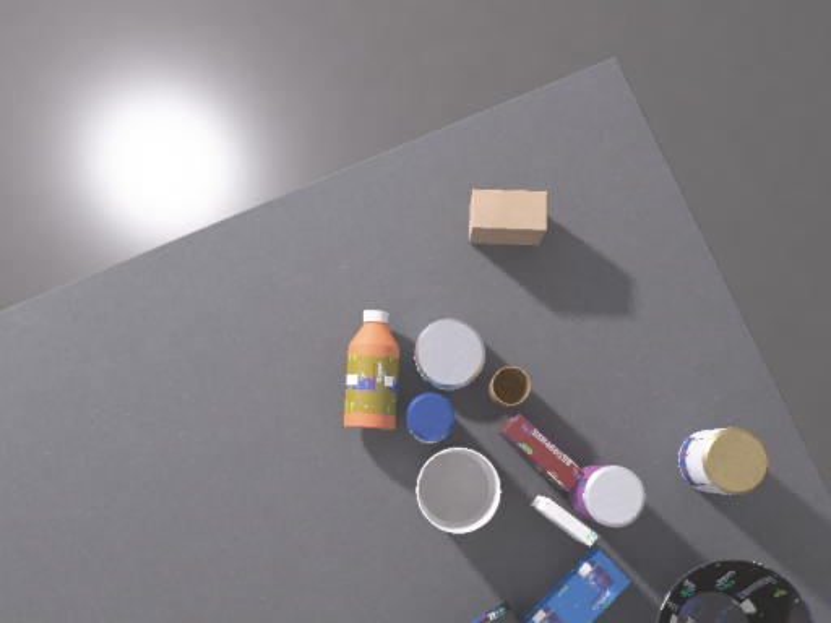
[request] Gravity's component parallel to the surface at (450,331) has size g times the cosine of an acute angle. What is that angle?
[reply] approx. 90 degrees
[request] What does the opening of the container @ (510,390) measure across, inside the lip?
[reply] approx. 4.3 cm
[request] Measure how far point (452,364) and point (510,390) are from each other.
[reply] approx. 8.4 cm
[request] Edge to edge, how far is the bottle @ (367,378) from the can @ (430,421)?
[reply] approx. 1.5 cm
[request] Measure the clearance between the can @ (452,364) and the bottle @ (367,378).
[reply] approx. 1.9 cm
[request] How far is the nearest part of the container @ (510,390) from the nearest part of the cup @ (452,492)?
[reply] approx. 6.8 cm
